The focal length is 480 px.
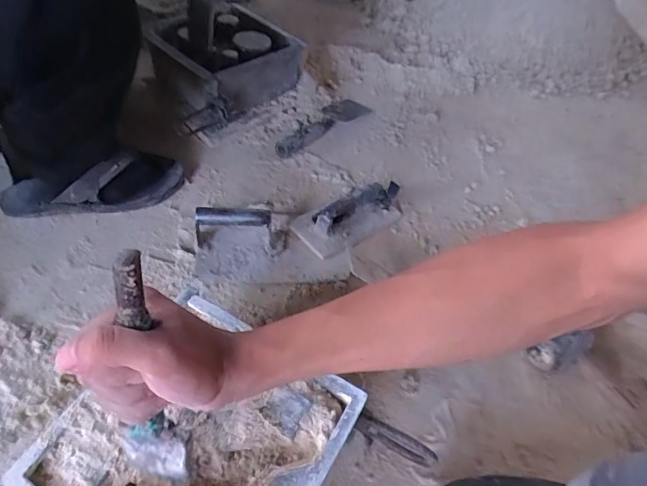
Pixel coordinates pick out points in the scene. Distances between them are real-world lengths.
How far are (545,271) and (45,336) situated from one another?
0.59 meters

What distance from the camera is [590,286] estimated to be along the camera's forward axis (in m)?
0.30

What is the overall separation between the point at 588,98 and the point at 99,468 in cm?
125.6

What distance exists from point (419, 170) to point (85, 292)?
601 millimetres

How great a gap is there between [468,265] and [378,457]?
335mm

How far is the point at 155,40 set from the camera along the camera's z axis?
86.6cm

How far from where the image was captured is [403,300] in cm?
31.2

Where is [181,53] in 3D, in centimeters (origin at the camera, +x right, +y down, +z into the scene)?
(-24.6, -32.6, 82.7)

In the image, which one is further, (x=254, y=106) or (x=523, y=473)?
(x=254, y=106)

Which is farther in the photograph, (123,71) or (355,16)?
(355,16)

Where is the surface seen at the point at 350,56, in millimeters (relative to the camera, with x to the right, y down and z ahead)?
(61, -421, 1082)

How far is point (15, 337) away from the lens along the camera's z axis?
0.60m

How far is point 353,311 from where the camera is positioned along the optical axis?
312mm

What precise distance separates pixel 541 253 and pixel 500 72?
1016 mm

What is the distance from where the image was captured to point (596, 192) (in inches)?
38.66

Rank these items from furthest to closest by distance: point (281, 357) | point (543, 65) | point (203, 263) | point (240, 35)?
1. point (543, 65)
2. point (240, 35)
3. point (203, 263)
4. point (281, 357)

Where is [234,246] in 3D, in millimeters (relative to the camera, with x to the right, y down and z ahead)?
(-133, 5, 715)

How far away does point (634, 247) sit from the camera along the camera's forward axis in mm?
268

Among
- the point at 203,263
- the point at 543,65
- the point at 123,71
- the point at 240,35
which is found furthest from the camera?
the point at 543,65

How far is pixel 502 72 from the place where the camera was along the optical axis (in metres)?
1.18

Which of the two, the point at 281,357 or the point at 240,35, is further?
the point at 240,35

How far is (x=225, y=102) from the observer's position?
84.9 centimetres

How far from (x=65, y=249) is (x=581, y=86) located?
47.04 inches
